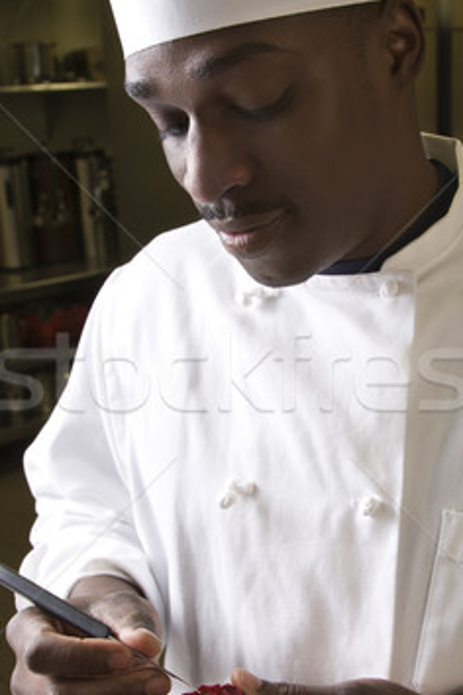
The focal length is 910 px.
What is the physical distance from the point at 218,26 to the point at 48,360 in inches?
155

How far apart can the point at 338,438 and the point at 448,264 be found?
195 millimetres

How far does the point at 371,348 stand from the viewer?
0.86 m

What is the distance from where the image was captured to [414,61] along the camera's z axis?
0.80 m

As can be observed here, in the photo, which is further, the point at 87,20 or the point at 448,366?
the point at 87,20

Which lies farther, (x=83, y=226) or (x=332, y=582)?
(x=83, y=226)

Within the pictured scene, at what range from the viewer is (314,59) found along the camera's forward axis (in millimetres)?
728

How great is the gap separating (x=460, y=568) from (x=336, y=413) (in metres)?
0.18

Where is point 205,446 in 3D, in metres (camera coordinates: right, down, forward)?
(-0.03, 0.10, 0.93)

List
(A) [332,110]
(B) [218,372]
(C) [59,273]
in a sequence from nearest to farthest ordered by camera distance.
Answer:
(A) [332,110], (B) [218,372], (C) [59,273]

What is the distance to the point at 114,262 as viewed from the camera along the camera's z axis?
4476mm

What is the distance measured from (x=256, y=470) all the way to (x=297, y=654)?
176 millimetres

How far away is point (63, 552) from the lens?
982 mm

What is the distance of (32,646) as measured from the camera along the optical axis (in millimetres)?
768

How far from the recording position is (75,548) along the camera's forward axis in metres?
0.99

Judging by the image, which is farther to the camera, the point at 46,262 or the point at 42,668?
the point at 46,262

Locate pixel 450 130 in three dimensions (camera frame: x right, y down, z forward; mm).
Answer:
(1157, -1144, 4791)

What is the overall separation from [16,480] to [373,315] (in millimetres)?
3416

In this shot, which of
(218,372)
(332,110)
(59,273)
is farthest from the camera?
(59,273)

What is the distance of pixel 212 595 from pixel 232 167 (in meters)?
0.43

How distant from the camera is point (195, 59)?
2.38 ft

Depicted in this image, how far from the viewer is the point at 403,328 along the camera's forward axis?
2.80ft

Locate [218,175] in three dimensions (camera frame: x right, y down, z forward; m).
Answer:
(-0.01, -0.14, 0.72)
